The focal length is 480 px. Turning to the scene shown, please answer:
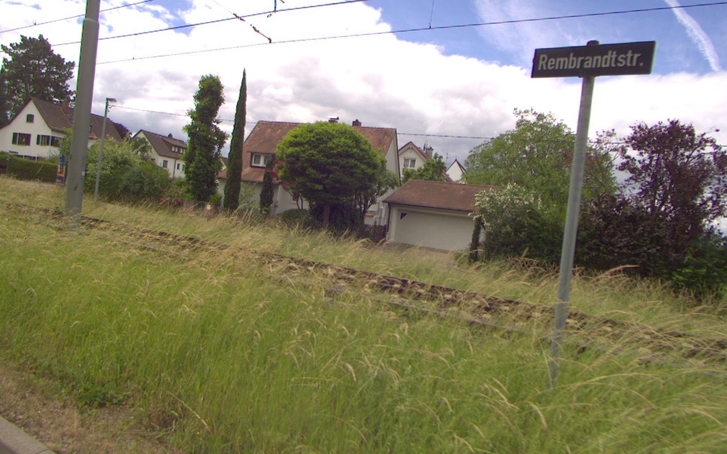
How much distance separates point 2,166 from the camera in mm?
52054

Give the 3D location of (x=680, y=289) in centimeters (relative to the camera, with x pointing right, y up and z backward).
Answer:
(1090, -207, -1708)

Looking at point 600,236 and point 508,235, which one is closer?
point 600,236

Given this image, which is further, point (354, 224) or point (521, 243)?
point (354, 224)

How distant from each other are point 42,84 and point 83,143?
274ft

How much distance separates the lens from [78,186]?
8636mm

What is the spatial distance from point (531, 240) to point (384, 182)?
33.4 ft

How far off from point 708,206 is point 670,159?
196cm

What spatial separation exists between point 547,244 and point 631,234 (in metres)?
2.85

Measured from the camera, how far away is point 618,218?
18.3 metres

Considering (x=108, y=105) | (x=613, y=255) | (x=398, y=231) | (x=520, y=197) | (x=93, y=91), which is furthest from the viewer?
(x=398, y=231)

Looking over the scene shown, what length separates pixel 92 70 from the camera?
8.55 metres

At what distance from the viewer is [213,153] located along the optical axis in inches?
1237

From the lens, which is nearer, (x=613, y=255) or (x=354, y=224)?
(x=613, y=255)

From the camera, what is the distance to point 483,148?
3823 centimetres

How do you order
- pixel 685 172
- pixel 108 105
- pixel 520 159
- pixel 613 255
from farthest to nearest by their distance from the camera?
pixel 520 159, pixel 108 105, pixel 613 255, pixel 685 172

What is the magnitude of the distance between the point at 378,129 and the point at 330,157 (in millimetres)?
17293

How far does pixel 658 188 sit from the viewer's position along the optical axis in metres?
18.2

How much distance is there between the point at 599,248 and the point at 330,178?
512 inches

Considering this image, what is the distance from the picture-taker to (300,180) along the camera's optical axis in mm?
24080

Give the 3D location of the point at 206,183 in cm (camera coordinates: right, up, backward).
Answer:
(-1021, 274, -3084)

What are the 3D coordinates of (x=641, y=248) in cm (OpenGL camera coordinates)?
(984, -73, -1746)

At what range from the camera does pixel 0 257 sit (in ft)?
17.2
